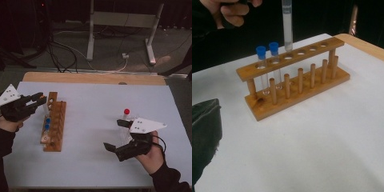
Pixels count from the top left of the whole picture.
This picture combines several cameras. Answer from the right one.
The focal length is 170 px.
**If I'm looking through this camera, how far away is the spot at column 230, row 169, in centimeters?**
26.5cm

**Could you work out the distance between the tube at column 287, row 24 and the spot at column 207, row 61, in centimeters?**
114.7cm

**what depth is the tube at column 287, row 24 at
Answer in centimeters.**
30.1cm

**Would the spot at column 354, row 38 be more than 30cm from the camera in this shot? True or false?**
true

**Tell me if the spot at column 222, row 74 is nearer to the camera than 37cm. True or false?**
false

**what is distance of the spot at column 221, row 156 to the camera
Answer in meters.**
0.282m

